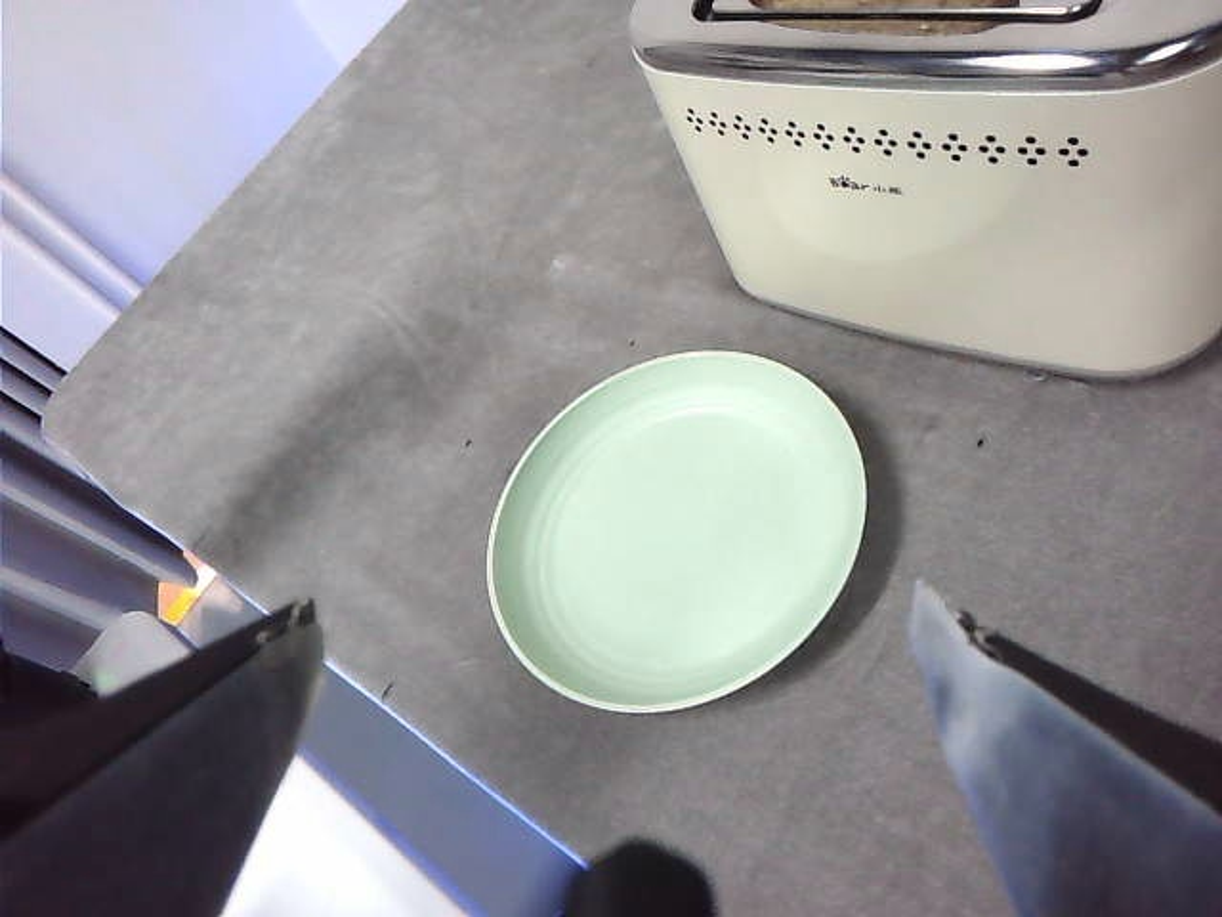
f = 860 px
Operator: If only the right half of the picture were blacked out, would the toaster be mostly blacked out too?
Robot: Yes
Operator: Suppose the lens faces south horizontally: is the toaster more to the west or east of the image centre?
Robot: West
